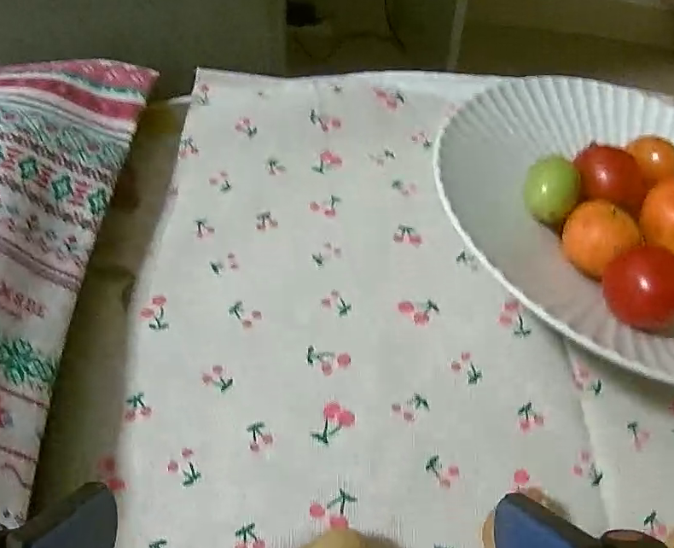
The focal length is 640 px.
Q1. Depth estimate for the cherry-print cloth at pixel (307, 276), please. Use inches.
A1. 11.1 inches

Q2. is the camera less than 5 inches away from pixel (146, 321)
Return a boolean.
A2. false

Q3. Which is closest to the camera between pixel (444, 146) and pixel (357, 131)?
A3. pixel (444, 146)

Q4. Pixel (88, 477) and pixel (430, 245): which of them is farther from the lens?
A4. pixel (430, 245)

